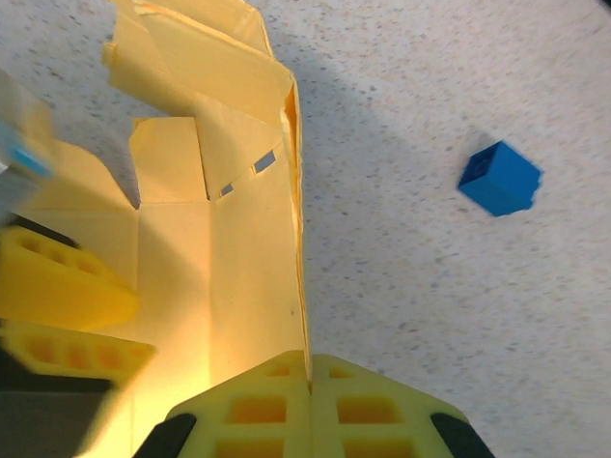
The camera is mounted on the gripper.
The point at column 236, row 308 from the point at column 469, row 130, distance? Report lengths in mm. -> 225 millimetres.
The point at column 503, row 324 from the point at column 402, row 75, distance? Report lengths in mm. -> 194 millimetres.
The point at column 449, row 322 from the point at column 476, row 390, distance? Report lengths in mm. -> 48 millimetres.
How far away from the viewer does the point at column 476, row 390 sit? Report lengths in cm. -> 24.8 centimetres.
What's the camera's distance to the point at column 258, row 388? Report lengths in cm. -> 7.3 centimetres.
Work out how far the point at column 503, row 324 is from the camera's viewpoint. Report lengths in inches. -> 10.4 inches.
